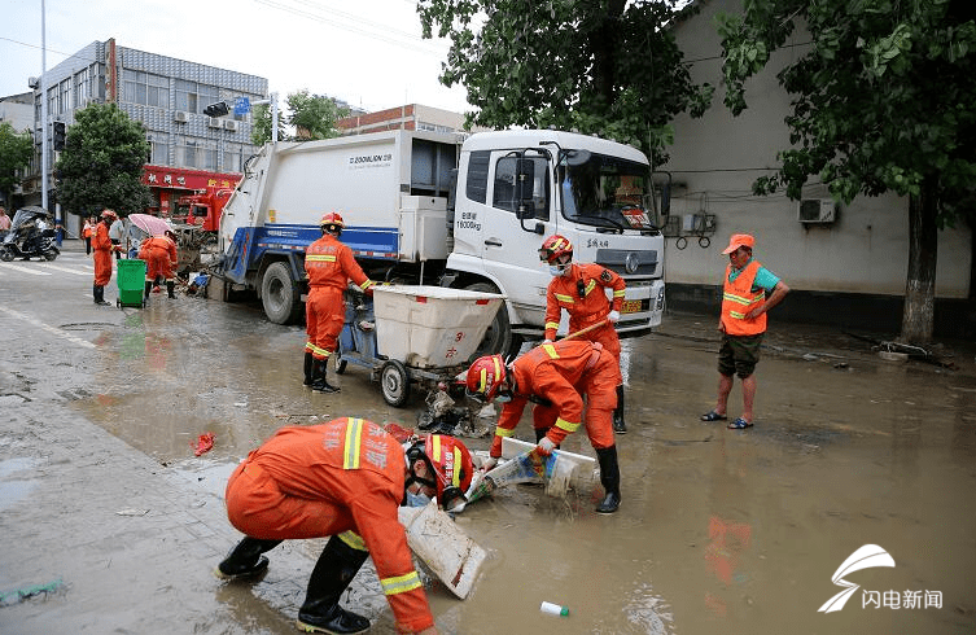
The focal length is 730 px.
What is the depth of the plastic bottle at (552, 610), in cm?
304.9
